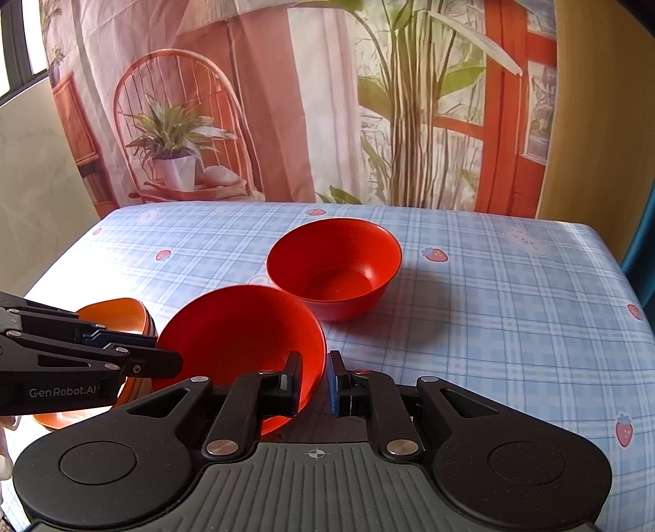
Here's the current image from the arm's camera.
Say whether the surface at (254, 170) sits closer to the lens than the surface at (374, 207) does.
Answer: No.
Say whether the surface at (267, 245) sits closer to the lens than the surface at (466, 206) does.
Answer: Yes.
Say whether the surface at (186, 149) sits closer to the lens than the surface at (397, 208) does.
Answer: No.
Where along the depth axis is the surface at (406, 38), counting from the camera? I need it in centimeters. A rough figure will do. Leave out the unit.
Answer: 30
The surface at (374, 207) is how far from the surface at (397, 208)? I need it in centimeters. A rough figure will do. Leave out the unit.
Answer: 3
